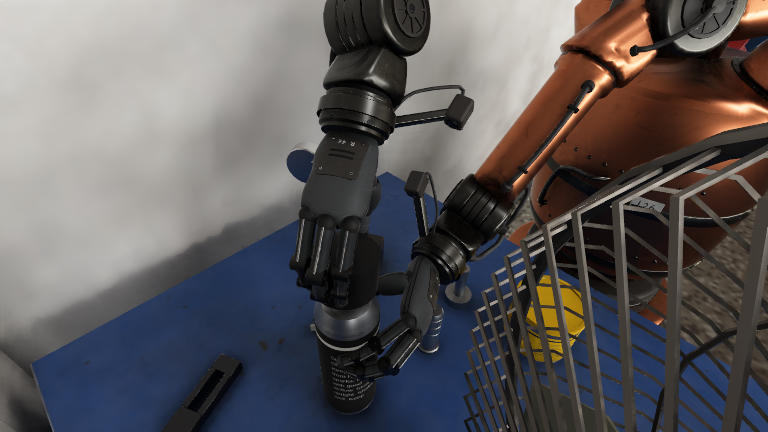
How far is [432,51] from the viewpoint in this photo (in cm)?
91.8

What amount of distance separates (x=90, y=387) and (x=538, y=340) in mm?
558

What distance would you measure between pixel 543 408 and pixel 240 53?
61.1cm

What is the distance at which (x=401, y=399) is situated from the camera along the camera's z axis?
1.534 feet

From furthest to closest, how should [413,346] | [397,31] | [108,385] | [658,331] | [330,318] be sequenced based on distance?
[658,331] → [108,385] → [413,346] → [330,318] → [397,31]

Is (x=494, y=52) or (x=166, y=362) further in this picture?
(x=494, y=52)

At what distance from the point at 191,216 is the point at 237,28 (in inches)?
12.44

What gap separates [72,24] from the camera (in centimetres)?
43.3

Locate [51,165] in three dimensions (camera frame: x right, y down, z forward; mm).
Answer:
(-420, -64, 481)

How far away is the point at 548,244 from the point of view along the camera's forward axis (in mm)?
157

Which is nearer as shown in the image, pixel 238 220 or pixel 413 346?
pixel 413 346

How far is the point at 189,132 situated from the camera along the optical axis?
0.59 meters

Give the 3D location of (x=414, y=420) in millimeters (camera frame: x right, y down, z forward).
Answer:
(36, 241, 449)

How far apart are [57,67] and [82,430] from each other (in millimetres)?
415

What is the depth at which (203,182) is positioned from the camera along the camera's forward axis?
2.113 feet

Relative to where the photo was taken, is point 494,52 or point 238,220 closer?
point 238,220

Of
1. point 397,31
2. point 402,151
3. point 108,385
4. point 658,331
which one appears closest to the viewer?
point 397,31

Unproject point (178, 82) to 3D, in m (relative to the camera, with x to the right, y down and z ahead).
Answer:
(-0.292, -0.190, 0.542)

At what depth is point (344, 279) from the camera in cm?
28.5

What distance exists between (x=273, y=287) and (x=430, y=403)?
287 mm

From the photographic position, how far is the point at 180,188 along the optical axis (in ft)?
2.03

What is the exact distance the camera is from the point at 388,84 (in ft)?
0.99

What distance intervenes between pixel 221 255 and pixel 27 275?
0.28 m
